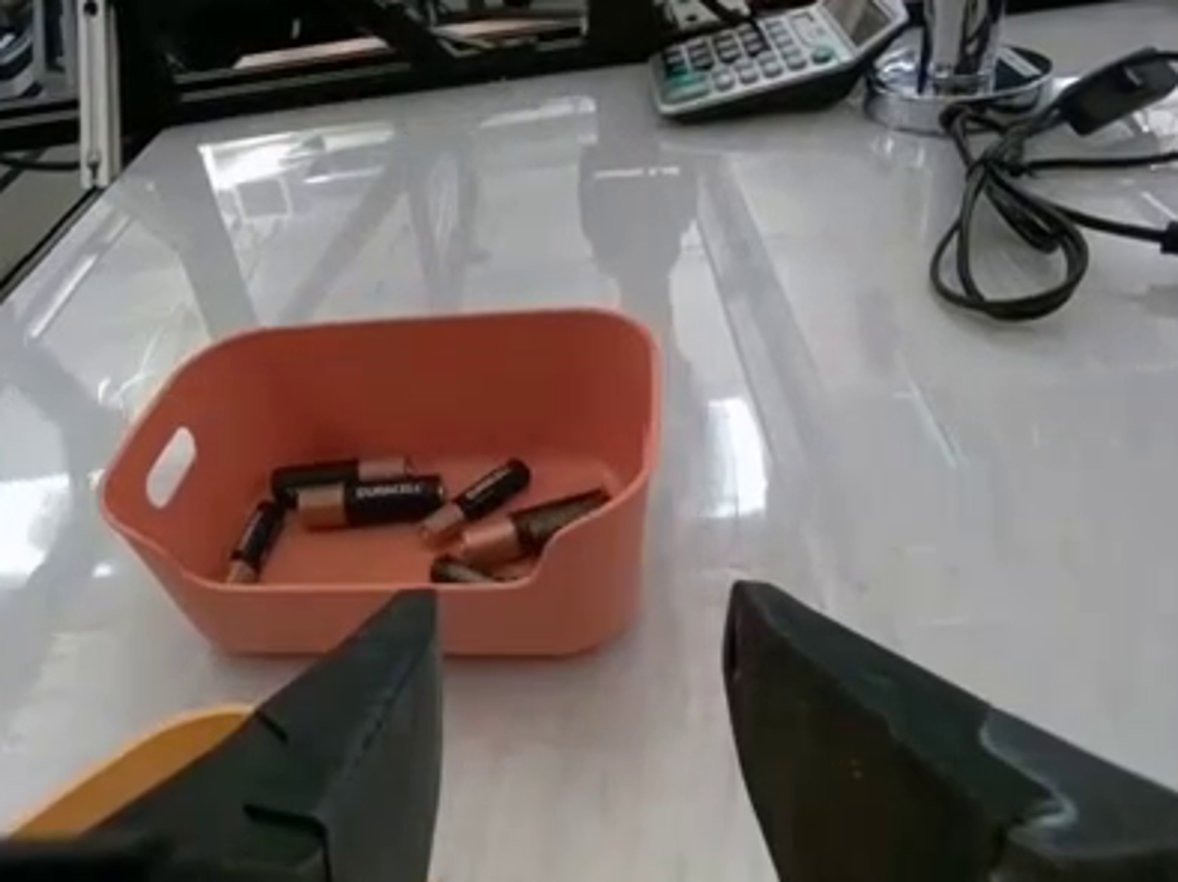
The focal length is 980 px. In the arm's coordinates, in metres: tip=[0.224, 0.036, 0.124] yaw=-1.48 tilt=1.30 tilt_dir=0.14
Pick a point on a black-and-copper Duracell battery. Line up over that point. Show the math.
Black-and-copper Duracell battery: pixel (500, 482)
Spot straight below the gripper: below the picture
Offset right in the picture ≈ -0.026 m
Offset up in the picture ≈ 0.173 m
Picture right, in the arm's axes = (cos(yaw), sin(yaw)) = (cos(-1.48), sin(-1.48)) = (0.091, -0.996)
Picture up, in the arm's axes = (-sin(yaw), cos(yaw)) = (0.996, 0.091)
Move = offset right × picture right + offset up × picture up = -0.026 × (0.091, -0.996) + 0.173 × (0.996, 0.091) = (0.170, 0.042) m
Goal = tip + move = (0.224, 0.036) + (0.170, 0.042) = (0.394, 0.078) m
Length of the move = √(0.170² + 0.042²) = 0.175 m
Lined up before the move (within 0.02 m)? 0.175 ≥ 0.02, so no
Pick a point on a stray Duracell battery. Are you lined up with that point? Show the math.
Stray Duracell battery: pixel (402, 497)
Spot straight below the gripper: below the picture
Offset right in the picture ≈ -0.059 m
Offset up in the picture ≈ 0.173 m
Picture right, in the arm's axes = (cos(yaw), sin(yaw)) = (cos(-1.48), sin(-1.48)) = (0.091, -0.996)
Picture up, in the arm's axes = (-sin(yaw), cos(yaw)) = (0.996, 0.091)
Move = offset right × picture right + offset up × picture up = -0.059 × (0.091, -0.996) + 0.173 × (0.996, 0.091) = (0.167, 0.075) m
Goal = tip + move = (0.224, 0.036) + (0.167, 0.075) = (0.391, 0.111) m
Length of the move = √(0.167² + 0.075²) = 0.183 m
Lined up (within 0.02 m)? 0.183 ≥ 0.02, so no
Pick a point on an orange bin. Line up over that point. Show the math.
Orange bin: pixel (476, 390)
Spot straight below the gripper: below the picture
Offset right in the picture ≈ -0.032 m
Offset up in the picture ≈ 0.199 m
Picture right, in the arm's axes = (cos(yaw), sin(yaw)) = (cos(-1.48), sin(-1.48)) = (0.091, -0.996)
Picture up, in the arm's axes = (-sin(yaw), cos(yaw)) = (0.996, 0.091)
Move = offset right × picture right + offset up × picture up = -0.032 × (0.091, -0.996) + 0.199 × (0.996, 0.091) = (0.195, 0.050) m
Goal = tip + move = (0.224, 0.036) + (0.195, 0.050) = (0.419, 0.086) m
Length of the move = √(0.195² + 0.050²) = 0.201 m
Lined up before the move (within 0.02 m)? 0.201 ≥ 0.02, so no
